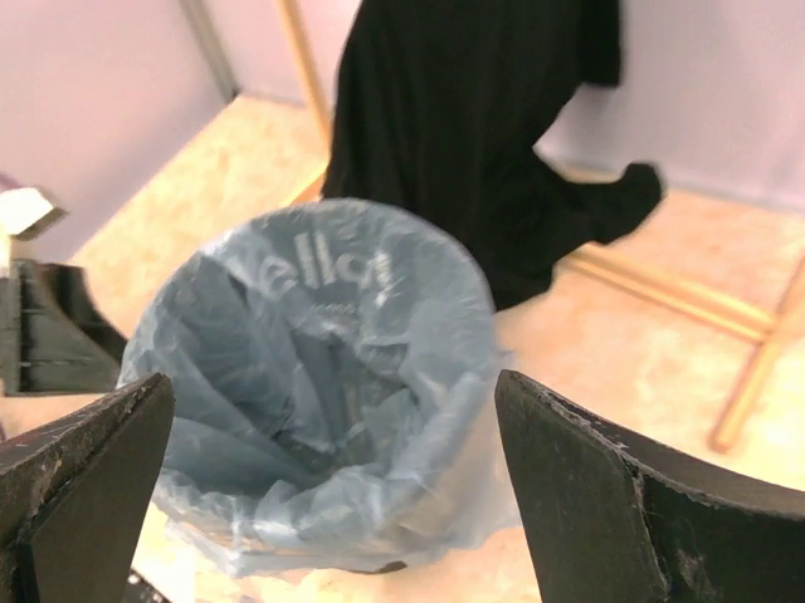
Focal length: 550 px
Operator: How much more must the gripper move forward for its fingers to be level with the trash bag near (317, 327)?
Robot: 21.2 cm
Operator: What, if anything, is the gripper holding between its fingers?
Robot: Nothing that can be seen
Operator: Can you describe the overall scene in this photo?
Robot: A bin lined with a translucent grey-blue plastic bag stands open on a light, tan-coloured floor between two dark gripper fingers. Behind it are a black cloth-like item and some light wooden bars, with pale walls or panels in the background.
Operator: Is the trash bag near (317, 327) leftward or rightward of the gripper?
Robot: left
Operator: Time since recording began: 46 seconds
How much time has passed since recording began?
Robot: 46 seconds
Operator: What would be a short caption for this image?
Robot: Gripper view of a plastic-lined bin
